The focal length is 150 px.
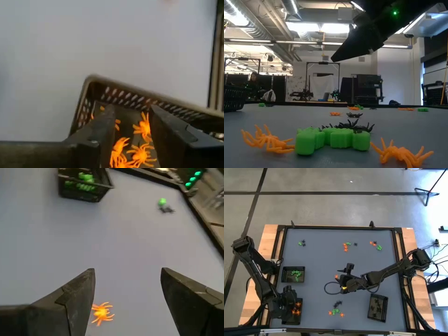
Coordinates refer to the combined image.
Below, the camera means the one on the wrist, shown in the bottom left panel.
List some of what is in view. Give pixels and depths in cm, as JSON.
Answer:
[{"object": "lone orange spider", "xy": [101, 311], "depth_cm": 20.7}]

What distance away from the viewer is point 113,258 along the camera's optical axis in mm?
268

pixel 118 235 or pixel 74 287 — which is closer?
pixel 74 287

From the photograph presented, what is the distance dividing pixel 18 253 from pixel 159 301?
229 mm

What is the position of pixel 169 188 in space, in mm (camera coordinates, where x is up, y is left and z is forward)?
(233, -211, 552)

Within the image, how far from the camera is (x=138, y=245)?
12.31 inches

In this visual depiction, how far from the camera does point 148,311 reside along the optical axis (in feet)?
0.78

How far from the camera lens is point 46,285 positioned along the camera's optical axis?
19.9cm

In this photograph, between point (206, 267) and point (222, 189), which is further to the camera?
point (222, 189)

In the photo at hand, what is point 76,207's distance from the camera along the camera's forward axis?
30.4 centimetres

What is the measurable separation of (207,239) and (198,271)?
0.17 m

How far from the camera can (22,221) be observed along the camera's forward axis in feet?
0.78

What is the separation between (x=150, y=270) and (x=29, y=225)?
0.22m

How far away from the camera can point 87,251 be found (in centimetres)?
25.4

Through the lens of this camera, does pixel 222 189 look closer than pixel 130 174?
No

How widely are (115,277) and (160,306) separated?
90 mm

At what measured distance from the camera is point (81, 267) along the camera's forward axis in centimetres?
23.3

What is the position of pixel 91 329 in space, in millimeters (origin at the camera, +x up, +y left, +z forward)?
(-97, 25, 190)
